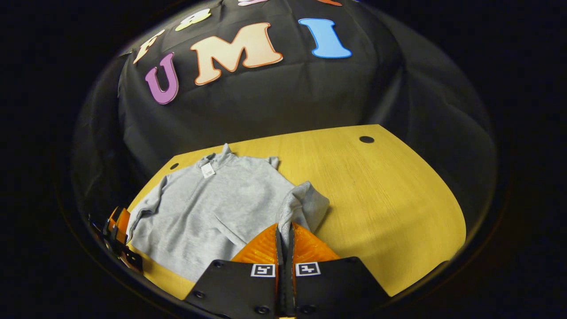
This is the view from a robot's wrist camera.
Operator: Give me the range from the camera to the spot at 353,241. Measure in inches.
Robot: 7.2 in
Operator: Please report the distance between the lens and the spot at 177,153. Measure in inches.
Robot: 25.7 in
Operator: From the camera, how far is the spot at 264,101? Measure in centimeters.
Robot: 50.8 cm
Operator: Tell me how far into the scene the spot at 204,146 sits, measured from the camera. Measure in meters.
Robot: 0.645 m
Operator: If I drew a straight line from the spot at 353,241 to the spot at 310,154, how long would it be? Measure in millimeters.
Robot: 302 mm
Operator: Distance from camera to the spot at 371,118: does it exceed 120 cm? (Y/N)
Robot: N
